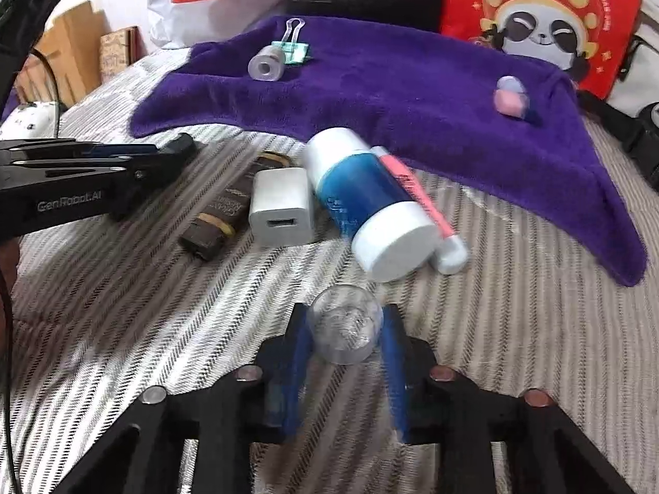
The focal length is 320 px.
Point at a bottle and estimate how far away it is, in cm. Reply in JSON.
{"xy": [391, 235], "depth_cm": 11.6}
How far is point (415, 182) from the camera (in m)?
0.164
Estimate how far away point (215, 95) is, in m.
0.201
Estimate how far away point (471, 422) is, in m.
0.058
